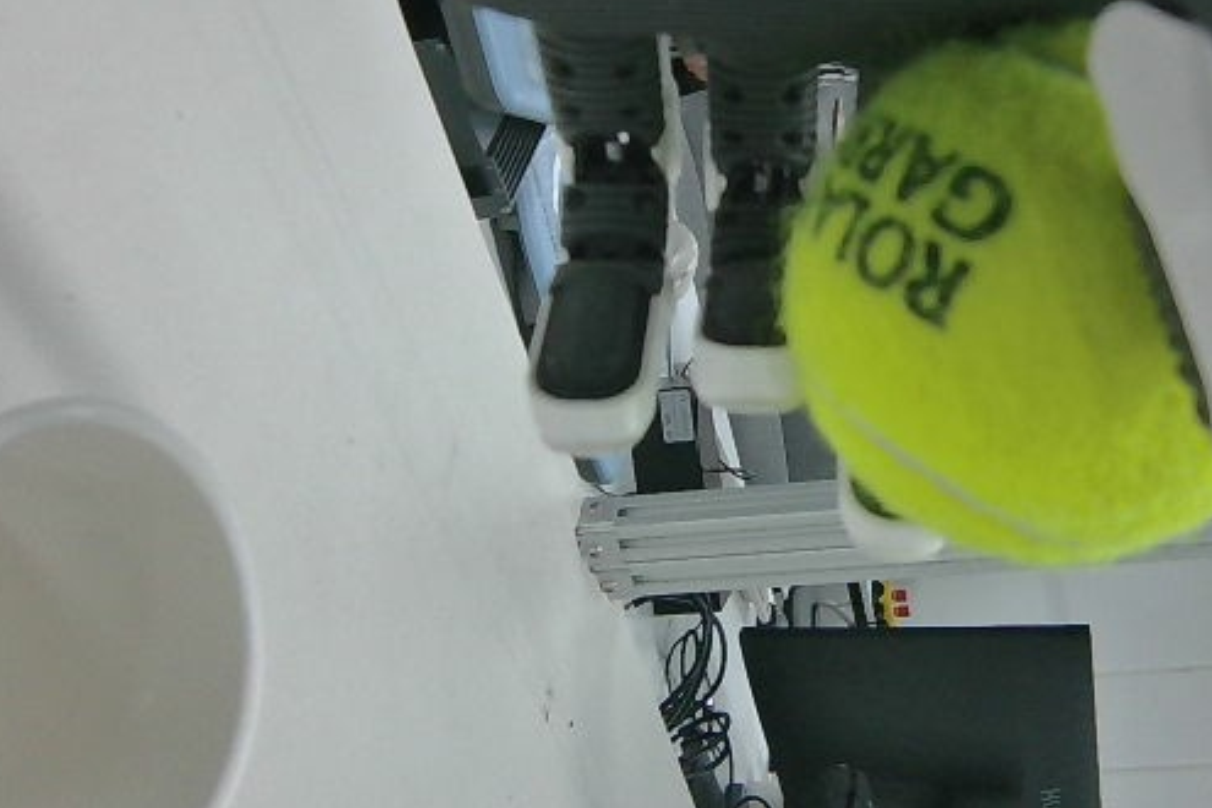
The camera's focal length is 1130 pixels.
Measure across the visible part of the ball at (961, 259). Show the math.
Physical size ≈ 5.2 cm
Edge pixels: (904, 70), (1054, 567)
Size in pixels = √((1054 - 904)² + (567 - 70)²) = 519 px
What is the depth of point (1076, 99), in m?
0.099
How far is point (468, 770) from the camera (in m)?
0.548
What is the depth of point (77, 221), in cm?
31.8
